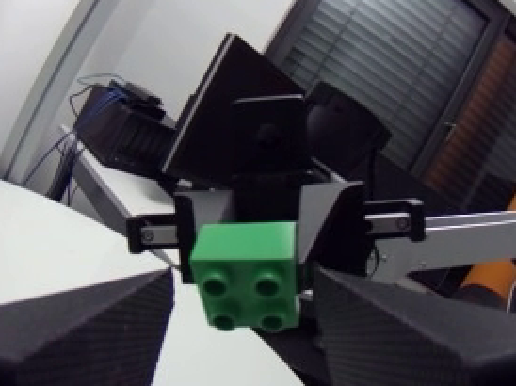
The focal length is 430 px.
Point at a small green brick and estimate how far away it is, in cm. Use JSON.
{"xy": [245, 253], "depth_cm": 12.7}
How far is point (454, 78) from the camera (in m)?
2.73
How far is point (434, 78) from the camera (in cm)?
272.5
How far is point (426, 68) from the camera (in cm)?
271.2
